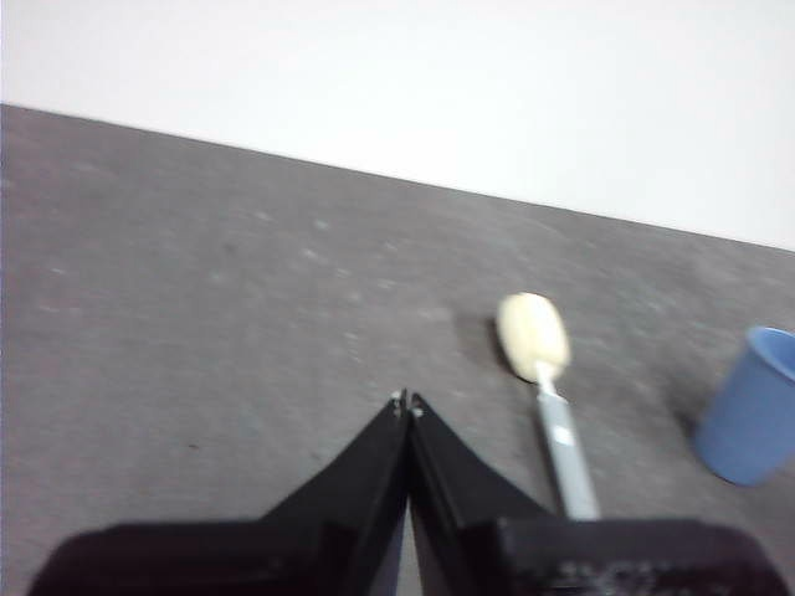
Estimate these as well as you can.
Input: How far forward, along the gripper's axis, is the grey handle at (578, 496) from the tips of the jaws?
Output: about 7.2 inches
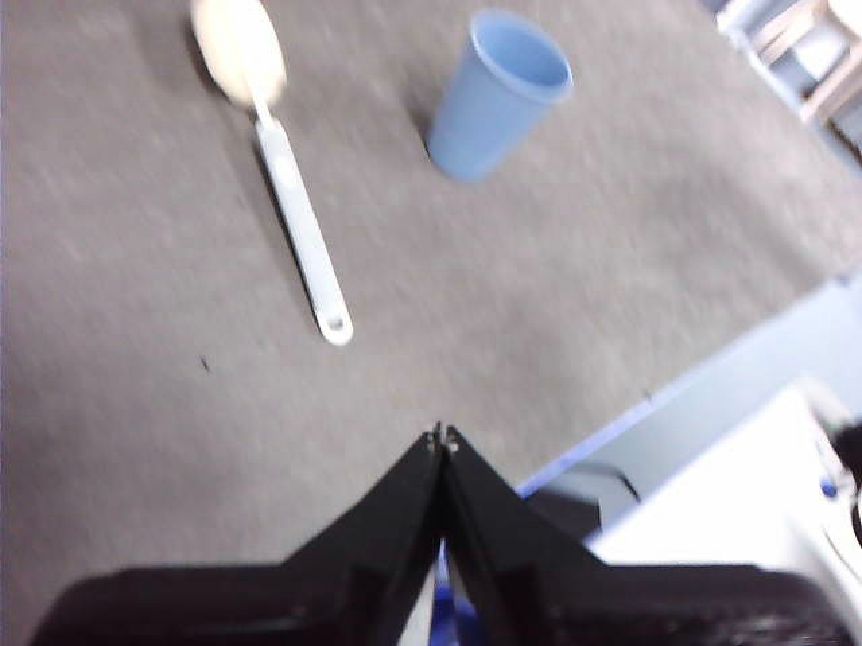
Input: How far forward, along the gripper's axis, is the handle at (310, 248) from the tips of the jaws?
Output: about 10.2 inches
